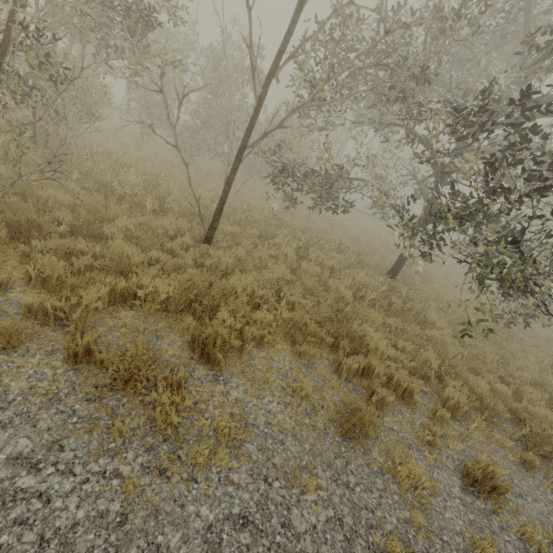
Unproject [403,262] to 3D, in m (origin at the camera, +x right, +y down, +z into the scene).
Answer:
(4.88, -0.55, 10.59)

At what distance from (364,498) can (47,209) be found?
731 cm

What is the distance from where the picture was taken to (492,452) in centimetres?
460

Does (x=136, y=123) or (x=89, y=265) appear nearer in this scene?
(x=89, y=265)

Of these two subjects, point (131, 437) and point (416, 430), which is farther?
point (416, 430)

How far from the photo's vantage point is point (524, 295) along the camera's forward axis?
650cm

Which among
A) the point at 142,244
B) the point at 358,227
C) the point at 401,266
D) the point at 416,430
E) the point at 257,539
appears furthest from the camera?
the point at 358,227

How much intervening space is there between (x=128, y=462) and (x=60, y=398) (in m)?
0.95

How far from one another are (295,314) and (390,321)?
10.8ft

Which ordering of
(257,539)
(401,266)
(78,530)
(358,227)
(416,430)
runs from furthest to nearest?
(358,227)
(401,266)
(416,430)
(257,539)
(78,530)

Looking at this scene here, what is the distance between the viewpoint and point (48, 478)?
2.19 metres

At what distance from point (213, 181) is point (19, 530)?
14.4 metres

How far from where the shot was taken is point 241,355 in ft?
13.9

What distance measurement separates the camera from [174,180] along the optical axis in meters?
10.2

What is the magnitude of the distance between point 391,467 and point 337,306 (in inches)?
151

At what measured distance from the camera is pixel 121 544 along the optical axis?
2.03 m

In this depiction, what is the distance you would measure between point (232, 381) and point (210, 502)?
4.62 ft

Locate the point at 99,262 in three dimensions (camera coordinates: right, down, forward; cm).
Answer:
(-309, -25, 484)

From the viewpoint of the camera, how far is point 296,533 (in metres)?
2.52

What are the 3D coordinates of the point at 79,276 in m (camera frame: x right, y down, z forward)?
(-3.31, -0.01, 4.65)

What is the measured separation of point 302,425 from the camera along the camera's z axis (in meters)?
3.57

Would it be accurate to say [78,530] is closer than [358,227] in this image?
Yes

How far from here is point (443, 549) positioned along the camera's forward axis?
9.54ft
